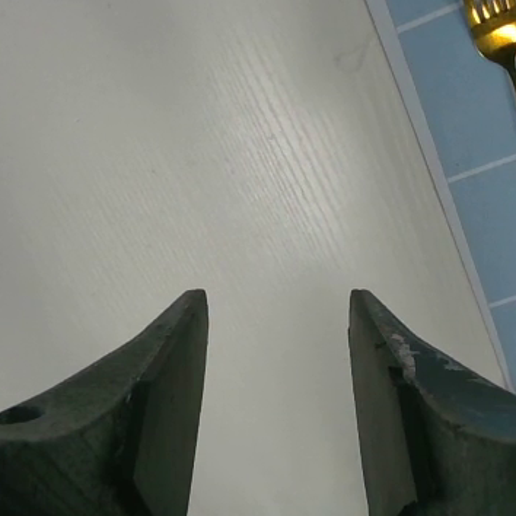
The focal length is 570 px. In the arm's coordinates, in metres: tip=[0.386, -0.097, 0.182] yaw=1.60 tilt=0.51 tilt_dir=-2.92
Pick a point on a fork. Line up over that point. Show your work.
Fork: pixel (494, 13)
Where the gripper would land: (310, 146)
Gap right in the picture ≈ 0.086 m
Gap up in the picture ≈ 0.068 m
Picture right, in the arm's axes = (cos(yaw), sin(yaw)) = (cos(1.60), sin(1.60)) = (-0.029, 1.000)
Picture up, in the arm's axes = (-sin(yaw), cos(yaw)) = (-1.000, -0.029)
Move = gap right × picture right + gap up × picture up = 0.086 × (-0.029, 1.000) + 0.068 × (-1.000, -0.029) = (-0.070, 0.084) m
New position = tip + move = (0.386, -0.097) + (-0.070, 0.084) = (0.316, -0.013) m
Length of the move = √((-0.070)² + 0.084²) = 0.109 m
Lined up before the move (within 0.02 m)? 0.109 ≥ 0.02, so no
